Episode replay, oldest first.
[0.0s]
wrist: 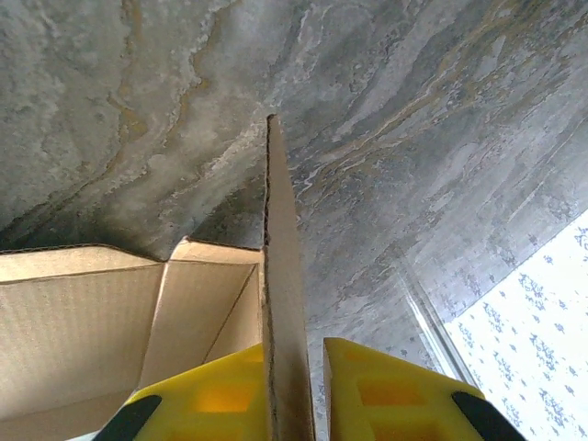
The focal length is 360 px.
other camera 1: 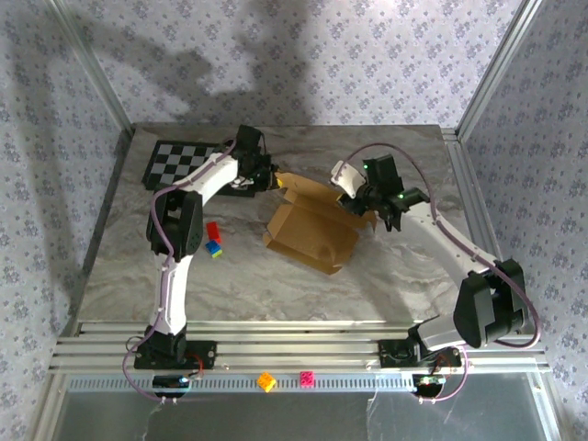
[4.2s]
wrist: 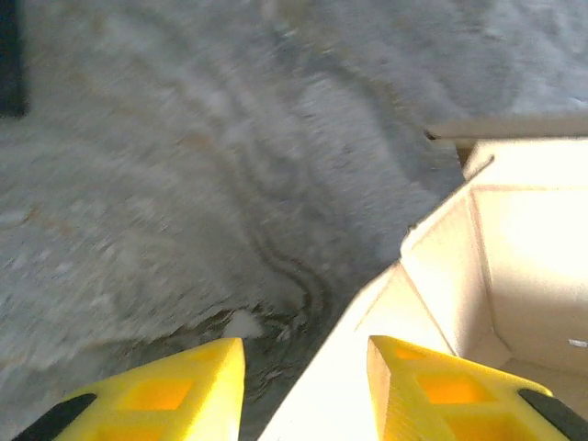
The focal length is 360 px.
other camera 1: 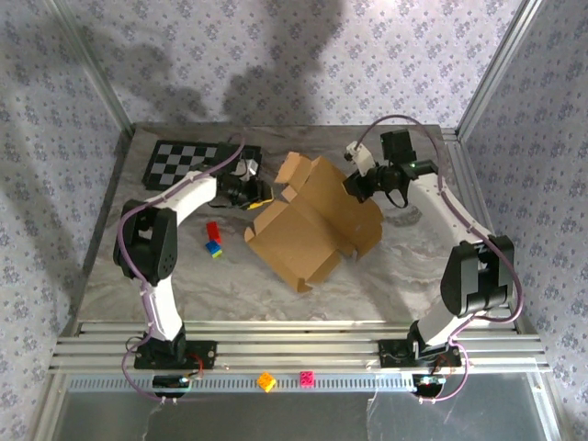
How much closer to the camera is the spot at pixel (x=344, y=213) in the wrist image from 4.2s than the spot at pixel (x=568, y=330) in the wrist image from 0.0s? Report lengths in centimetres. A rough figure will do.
20cm

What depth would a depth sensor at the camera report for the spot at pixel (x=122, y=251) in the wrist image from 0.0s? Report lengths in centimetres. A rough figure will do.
Around 13cm

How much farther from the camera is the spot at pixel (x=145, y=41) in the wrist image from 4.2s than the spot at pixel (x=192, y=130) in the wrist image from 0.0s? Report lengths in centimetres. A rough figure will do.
3cm

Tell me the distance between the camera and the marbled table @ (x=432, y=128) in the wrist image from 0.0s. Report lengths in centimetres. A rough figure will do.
Around 14cm

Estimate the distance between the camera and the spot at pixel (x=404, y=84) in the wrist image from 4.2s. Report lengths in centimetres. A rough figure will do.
Around 22cm

